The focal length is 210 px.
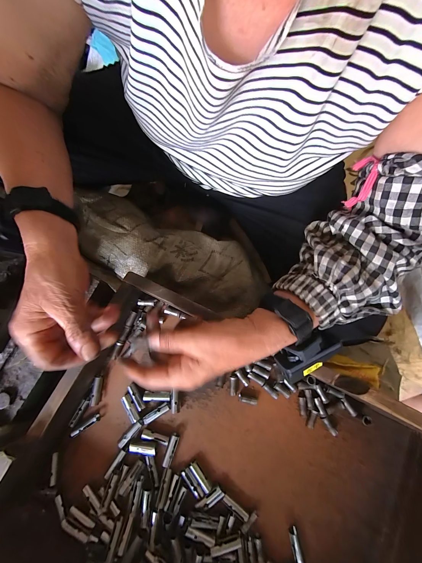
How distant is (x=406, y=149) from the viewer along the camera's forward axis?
0.191m

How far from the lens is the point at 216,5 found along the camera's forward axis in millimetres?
151

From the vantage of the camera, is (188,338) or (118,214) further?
(118,214)

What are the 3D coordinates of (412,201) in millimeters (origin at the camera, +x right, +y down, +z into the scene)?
(189, -75, 202)

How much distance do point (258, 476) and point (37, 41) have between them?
0.535m

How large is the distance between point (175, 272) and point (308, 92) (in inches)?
10.26

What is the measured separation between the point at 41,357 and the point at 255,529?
0.325m

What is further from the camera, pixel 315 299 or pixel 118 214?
pixel 118 214

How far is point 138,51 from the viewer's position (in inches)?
7.59

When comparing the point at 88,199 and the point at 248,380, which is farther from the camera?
the point at 88,199

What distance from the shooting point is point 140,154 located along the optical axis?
528 millimetres

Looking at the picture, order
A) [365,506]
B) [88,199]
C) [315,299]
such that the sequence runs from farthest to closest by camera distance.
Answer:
[88,199]
[365,506]
[315,299]

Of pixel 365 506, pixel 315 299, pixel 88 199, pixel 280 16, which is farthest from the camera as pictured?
pixel 88 199

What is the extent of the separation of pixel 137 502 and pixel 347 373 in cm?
32.8

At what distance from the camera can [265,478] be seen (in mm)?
283

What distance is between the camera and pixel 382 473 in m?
0.283

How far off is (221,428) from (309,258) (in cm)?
25.6

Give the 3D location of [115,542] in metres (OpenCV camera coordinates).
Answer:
(-0.112, 0.303, 0.249)

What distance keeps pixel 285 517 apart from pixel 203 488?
0.360 ft

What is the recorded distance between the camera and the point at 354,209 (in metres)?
0.256

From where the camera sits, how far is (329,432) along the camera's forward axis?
28.9cm

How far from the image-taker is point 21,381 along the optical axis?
0.280 m

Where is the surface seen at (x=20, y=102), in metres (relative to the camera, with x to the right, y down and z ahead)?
(-0.210, -0.198, 0.236)
